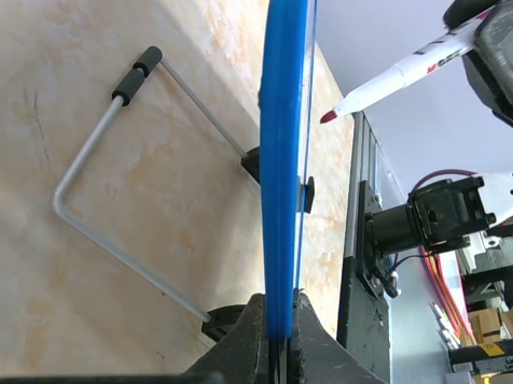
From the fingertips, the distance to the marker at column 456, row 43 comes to 4.7 inches.
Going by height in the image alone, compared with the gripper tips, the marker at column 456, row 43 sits higher.
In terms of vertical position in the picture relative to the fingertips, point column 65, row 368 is further down.
